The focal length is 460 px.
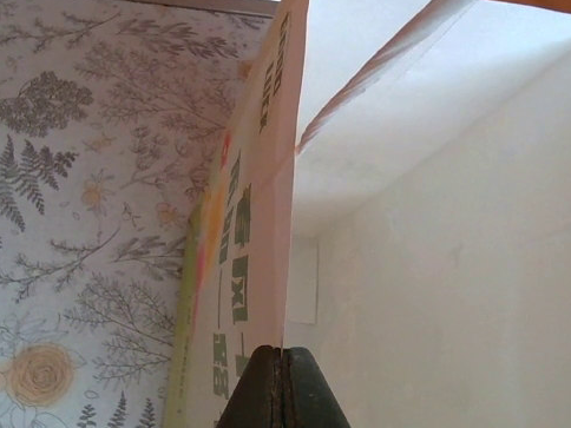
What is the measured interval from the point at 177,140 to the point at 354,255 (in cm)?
17.6

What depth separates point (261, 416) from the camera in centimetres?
6.4

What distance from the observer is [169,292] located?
1.126 feet

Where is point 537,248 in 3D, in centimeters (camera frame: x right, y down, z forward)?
(9.9, 1.3, 18.2)

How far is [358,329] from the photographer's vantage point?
30.3 cm

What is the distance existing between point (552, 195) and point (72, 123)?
1.092ft

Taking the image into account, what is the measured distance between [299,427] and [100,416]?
29.5 cm

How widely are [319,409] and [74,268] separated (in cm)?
30.6

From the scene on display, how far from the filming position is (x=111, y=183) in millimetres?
355

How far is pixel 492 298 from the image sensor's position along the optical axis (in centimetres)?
20.2

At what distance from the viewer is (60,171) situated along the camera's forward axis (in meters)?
0.345

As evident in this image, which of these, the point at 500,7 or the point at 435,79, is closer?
the point at 500,7

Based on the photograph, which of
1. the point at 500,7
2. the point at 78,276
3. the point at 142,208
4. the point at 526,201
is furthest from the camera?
the point at 142,208

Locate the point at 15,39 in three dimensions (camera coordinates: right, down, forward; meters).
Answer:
(-0.221, -0.143, 0.365)

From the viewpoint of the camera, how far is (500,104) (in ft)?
0.682

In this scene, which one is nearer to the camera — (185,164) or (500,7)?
(500,7)

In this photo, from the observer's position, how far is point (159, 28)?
41.0 cm

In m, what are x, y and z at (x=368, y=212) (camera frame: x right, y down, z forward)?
(0.055, -0.001, 0.308)

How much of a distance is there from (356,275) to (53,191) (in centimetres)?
23.1

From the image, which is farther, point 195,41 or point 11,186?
point 195,41

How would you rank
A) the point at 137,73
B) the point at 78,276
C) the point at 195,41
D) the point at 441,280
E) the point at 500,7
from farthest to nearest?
the point at 195,41 > the point at 137,73 > the point at 78,276 > the point at 441,280 > the point at 500,7

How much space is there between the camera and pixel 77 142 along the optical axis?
1.167 feet

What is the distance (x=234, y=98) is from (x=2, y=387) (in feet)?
0.929
